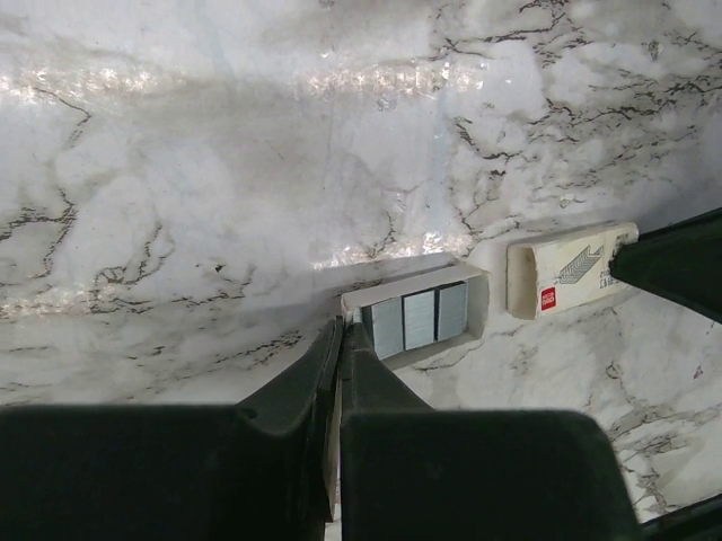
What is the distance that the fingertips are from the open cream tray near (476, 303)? 2.1 in
